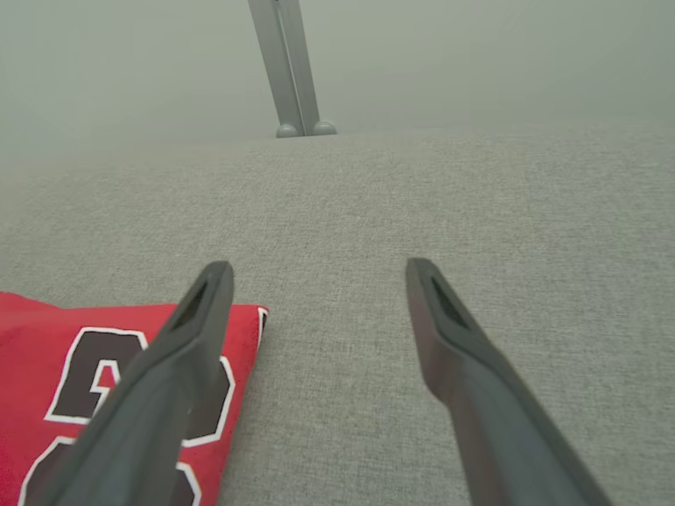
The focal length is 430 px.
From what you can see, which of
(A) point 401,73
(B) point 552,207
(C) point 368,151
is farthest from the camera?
(A) point 401,73

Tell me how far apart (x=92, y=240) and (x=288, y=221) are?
0.160 metres

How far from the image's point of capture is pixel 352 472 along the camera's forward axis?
18.1 centimetres

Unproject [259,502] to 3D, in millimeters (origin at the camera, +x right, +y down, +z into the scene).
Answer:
(-32, 103, 178)

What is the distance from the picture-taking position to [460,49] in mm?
609

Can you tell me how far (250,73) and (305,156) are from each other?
14.97 inches

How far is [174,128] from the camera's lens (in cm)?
78.2

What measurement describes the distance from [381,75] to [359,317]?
0.522 meters

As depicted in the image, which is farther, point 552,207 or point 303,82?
point 303,82

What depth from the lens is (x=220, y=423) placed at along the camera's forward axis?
0.183m

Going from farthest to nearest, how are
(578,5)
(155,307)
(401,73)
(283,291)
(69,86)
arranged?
(69,86)
(401,73)
(578,5)
(283,291)
(155,307)

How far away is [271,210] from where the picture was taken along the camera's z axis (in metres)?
0.320

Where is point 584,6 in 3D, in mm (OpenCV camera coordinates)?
(310, -310, 548)

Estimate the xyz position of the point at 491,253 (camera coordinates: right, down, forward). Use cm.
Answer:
(8.8, 0.0, 25.6)

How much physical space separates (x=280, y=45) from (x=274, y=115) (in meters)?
0.120

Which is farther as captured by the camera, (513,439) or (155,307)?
(155,307)

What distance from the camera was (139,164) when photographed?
1.414 ft

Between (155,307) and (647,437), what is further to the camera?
(155,307)

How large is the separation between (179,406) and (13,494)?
0.156 metres

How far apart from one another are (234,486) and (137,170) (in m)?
0.337

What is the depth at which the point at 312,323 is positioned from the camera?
9.26 inches

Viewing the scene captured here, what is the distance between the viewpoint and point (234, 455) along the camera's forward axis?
0.191 meters

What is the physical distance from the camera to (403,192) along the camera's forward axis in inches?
12.43
